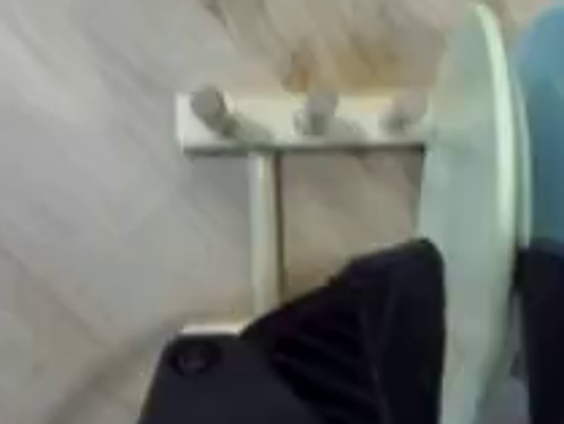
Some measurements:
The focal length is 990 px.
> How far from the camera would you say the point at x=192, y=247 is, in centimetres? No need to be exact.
Looks like 31 centimetres.
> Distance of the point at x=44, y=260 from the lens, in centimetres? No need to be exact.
Estimated at 31 centimetres.
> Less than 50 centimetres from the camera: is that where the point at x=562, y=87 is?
Yes
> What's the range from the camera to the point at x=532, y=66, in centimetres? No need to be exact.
Around 25 centimetres.
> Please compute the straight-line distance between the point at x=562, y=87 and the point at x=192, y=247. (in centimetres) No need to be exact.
Around 13 centimetres, point to point.
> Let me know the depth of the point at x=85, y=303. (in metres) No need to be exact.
Maybe 0.31 metres.
